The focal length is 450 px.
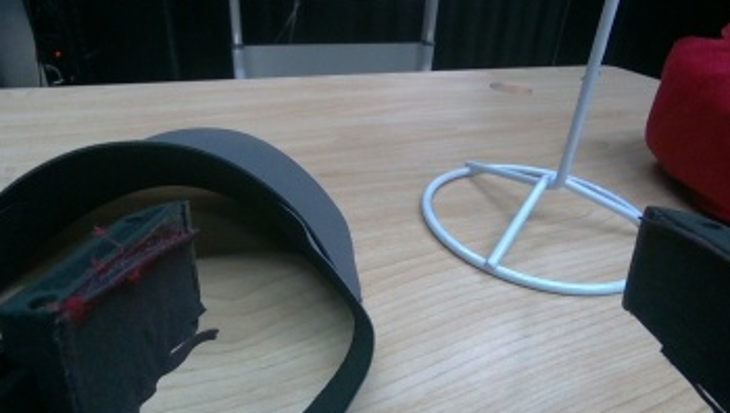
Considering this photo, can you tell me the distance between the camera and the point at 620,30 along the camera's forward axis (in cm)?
139.7

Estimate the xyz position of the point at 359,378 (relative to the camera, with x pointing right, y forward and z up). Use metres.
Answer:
(-0.002, 0.143, -0.055)

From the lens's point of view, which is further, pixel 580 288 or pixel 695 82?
pixel 695 82

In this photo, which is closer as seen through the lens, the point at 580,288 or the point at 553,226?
the point at 580,288

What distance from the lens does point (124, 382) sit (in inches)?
2.68

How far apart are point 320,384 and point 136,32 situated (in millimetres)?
1701

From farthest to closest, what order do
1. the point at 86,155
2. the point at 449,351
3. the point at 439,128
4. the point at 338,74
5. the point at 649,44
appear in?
the point at 338,74 → the point at 649,44 → the point at 439,128 → the point at 449,351 → the point at 86,155

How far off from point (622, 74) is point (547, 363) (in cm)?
59.9

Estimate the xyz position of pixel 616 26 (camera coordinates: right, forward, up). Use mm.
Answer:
(776, 1381, 557)

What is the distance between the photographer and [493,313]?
0.20m

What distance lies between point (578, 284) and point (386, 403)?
0.378 feet

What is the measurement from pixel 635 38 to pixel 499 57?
3.768ft

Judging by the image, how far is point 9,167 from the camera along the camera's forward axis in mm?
295

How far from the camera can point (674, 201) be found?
0.30 meters

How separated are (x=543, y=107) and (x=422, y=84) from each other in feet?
0.45

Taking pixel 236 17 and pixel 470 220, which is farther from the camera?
pixel 236 17

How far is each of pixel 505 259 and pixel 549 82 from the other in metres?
0.41

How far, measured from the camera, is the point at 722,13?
1.25 meters

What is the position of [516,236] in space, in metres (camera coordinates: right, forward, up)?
(0.086, 0.257, -0.017)

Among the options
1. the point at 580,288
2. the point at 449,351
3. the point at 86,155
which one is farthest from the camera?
the point at 580,288

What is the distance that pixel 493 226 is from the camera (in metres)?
0.27

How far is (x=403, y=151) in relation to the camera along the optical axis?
35.2 centimetres

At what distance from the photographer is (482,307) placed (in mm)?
204
